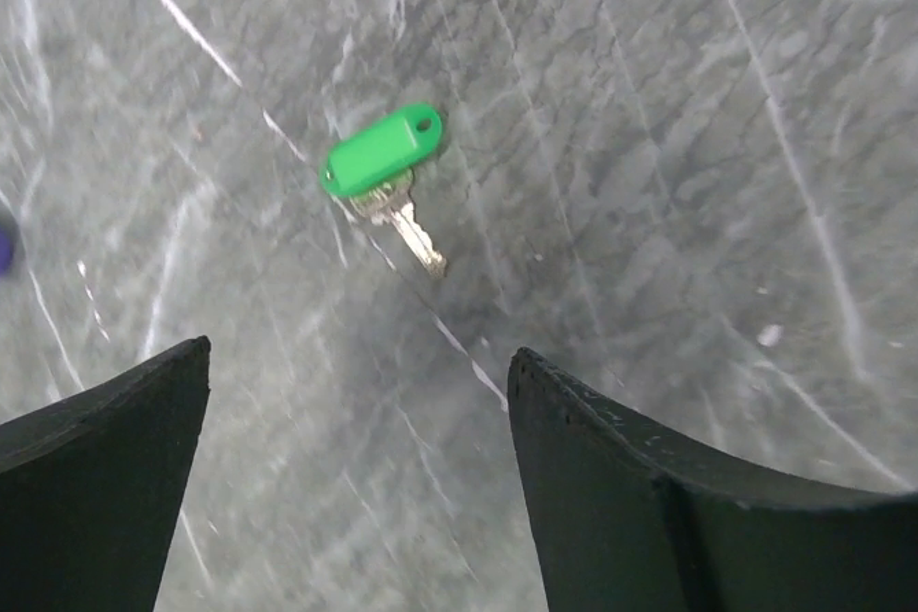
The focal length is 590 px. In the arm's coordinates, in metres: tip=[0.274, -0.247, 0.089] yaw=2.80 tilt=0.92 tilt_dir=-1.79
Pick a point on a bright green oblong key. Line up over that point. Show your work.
Bright green oblong key: pixel (397, 142)
Going straight down, the gripper lands at: (398, 337)
Offset right in the image ≈ 0.002 m
Offset up in the image ≈ 0.070 m
Image right, in the arm's axes = (cos(yaw), sin(yaw)) = (cos(2.80), sin(2.80)) = (-0.942, 0.335)
Image up, in the arm's axes = (-sin(yaw), cos(yaw)) = (-0.335, -0.942)
Move = offset right × image right + offset up × image up = 0.002 × (-0.942, 0.335) + 0.070 × (-0.335, -0.942) = (-0.025, -0.065) m
Goal = tip + move = (0.274, -0.247) + (-0.025, -0.065) = (0.249, -0.312) m
Distance to move = √((-0.025)² + (-0.065)²) = 0.070 m
Lined up before the move (within 0.02 m)? 0.070 ≥ 0.02, so no
